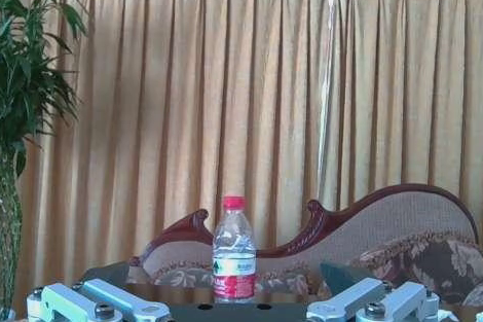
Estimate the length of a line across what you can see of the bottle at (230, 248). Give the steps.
Real size ≈ 6.4 cm
Endpoints: (213, 248), (256, 248)
Size in pixels = 256 - 213 = 43 px
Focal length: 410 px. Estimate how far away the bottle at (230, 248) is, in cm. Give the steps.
Depth = focal length * real size / size in pixels = 410 * 6.4 / 43 = 61.0 cm
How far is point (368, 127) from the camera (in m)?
2.580
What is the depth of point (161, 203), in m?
2.618
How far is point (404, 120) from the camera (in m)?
2.602
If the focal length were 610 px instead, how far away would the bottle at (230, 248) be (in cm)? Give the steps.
Depth = focal length * real size / size in pixels = 610 * 6.4 / 43 = 90.8 cm
